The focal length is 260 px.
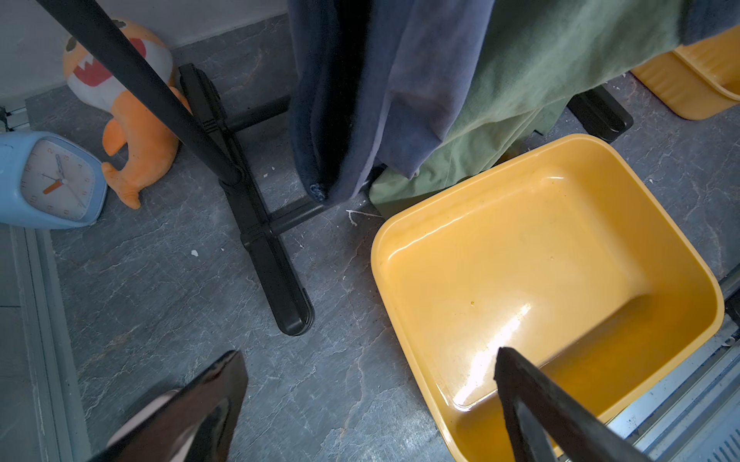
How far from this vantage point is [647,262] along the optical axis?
33.5cm

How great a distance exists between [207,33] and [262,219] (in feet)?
1.16

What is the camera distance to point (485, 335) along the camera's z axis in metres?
0.32

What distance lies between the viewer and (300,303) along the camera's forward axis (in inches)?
11.46

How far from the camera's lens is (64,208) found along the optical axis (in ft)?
0.96

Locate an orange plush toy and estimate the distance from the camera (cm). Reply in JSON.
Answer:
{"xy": [132, 132], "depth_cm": 32.0}

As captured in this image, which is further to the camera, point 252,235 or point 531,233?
point 531,233

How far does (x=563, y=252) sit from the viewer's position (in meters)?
0.36

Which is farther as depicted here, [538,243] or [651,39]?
[538,243]

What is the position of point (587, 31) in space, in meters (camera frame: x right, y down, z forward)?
(0.107, -0.087, 0.127)

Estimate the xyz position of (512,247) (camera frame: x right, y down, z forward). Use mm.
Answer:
(194, 34, 353)

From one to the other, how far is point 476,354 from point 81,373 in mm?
446

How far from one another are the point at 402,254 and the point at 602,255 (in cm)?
28.0

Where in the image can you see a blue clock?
(52,179)

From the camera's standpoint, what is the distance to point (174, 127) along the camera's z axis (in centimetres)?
22.2

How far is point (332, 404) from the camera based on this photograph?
0.950 feet

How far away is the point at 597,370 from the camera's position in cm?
28.1

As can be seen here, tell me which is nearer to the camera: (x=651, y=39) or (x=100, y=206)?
(x=651, y=39)

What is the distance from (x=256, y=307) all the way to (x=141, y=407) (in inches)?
5.73
